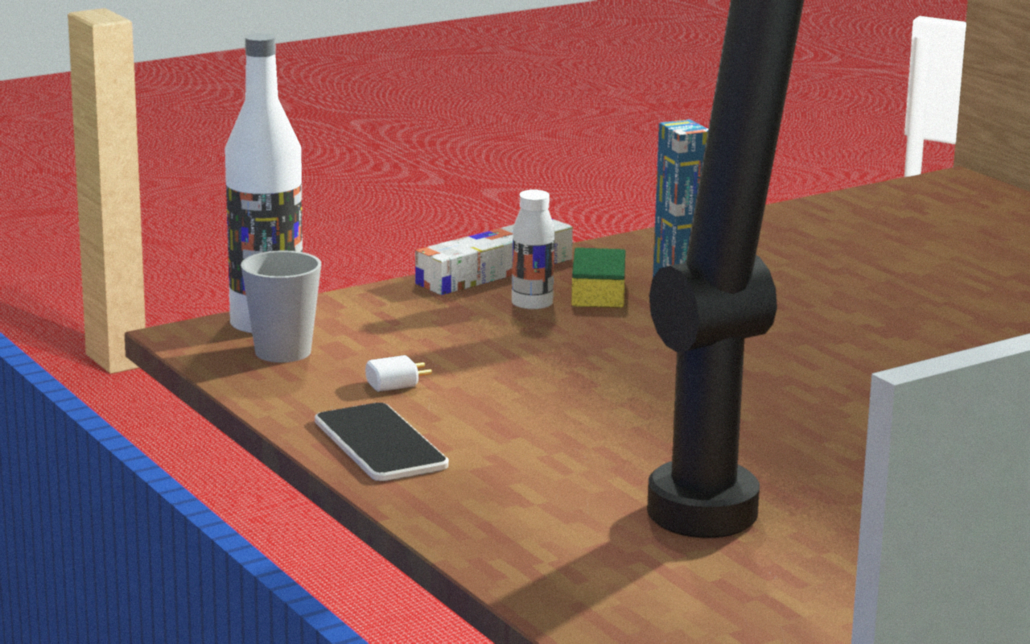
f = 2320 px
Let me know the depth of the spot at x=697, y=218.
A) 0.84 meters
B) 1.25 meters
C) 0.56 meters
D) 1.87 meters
D)
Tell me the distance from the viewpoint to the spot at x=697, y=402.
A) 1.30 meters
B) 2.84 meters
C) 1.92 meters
C)
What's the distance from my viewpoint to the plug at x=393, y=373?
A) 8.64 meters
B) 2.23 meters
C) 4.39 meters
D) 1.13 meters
B)
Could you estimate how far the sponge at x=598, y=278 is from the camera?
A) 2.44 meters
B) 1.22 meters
A)
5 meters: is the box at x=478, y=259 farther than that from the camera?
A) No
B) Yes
A)
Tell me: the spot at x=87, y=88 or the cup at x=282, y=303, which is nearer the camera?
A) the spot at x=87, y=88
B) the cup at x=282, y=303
B)
